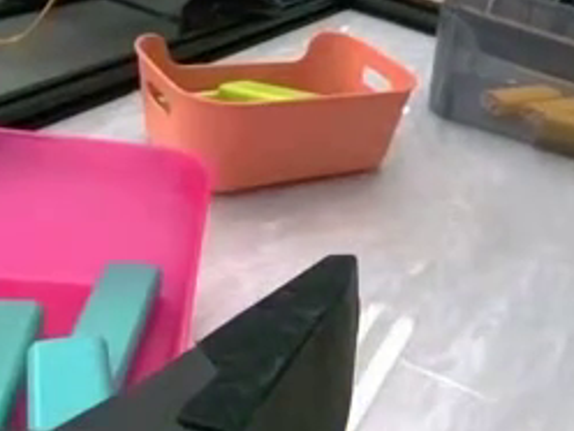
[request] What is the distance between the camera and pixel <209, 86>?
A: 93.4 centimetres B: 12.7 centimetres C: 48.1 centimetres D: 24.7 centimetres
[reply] C
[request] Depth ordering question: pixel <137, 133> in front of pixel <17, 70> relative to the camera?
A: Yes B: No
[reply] A
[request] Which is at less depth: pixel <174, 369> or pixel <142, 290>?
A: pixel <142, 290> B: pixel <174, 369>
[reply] B
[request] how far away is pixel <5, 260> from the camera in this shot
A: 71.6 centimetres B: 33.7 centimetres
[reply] B
